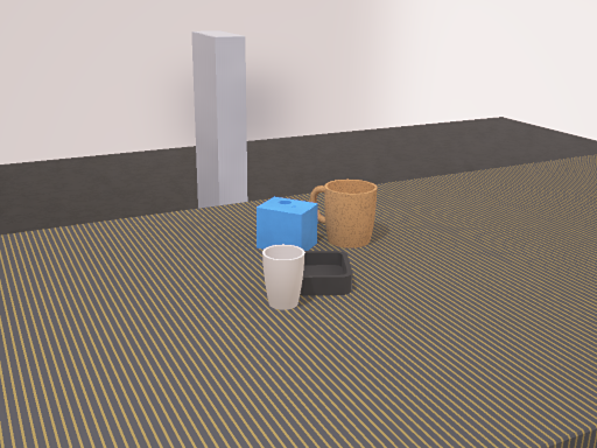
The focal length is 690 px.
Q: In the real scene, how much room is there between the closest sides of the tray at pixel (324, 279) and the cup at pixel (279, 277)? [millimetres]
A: 8
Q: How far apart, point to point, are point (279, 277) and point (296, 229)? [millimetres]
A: 174
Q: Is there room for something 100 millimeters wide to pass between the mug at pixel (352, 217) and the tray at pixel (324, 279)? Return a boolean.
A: False
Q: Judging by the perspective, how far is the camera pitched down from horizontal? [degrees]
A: 20
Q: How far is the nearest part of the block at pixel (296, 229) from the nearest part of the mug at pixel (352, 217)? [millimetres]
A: 12
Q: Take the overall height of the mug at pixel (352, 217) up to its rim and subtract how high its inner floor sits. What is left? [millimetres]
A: 80
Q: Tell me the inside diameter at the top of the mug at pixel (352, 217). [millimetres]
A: 68
